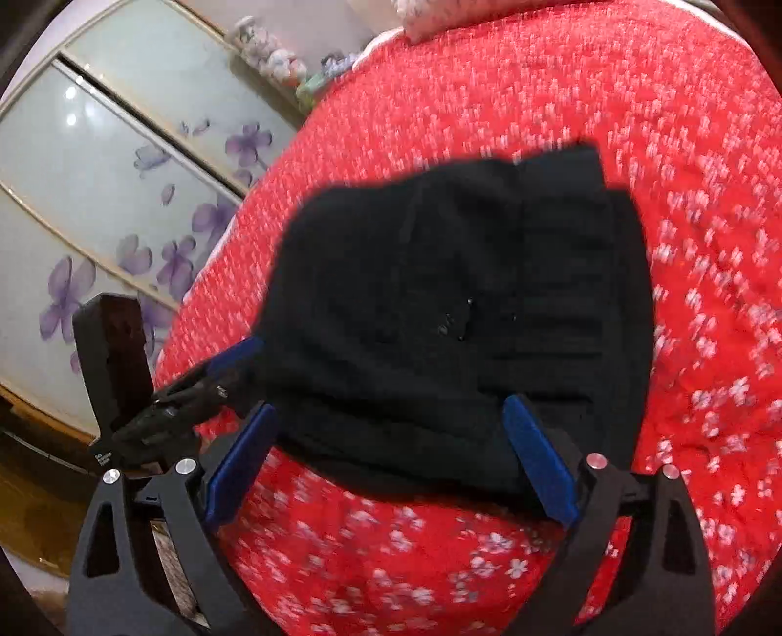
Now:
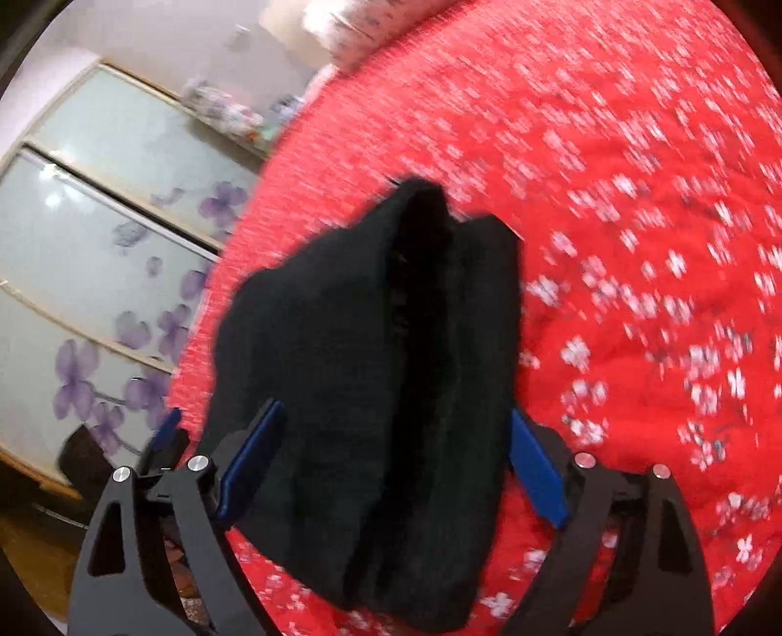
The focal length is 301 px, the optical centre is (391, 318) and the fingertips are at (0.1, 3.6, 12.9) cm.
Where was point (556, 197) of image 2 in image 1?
[658, 193]
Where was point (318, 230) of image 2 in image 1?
[397, 168]
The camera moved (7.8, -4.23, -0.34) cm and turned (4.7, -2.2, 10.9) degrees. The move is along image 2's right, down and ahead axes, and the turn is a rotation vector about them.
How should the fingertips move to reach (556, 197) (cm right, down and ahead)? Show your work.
In image 1: (658, 193)
Lens distortion: too large to triangulate
Depth: about 13.0 cm
Right of the camera: about 8.6 cm
Down from the camera: about -6.3 cm
From the fingertips = (right, down, depth) - fingertips = (8.6, -6.3, 13.0) - (0.1, 3.6, 12.9) = (8.5, -9.9, 0.1) cm
Would closing now pinch that exact spot? no
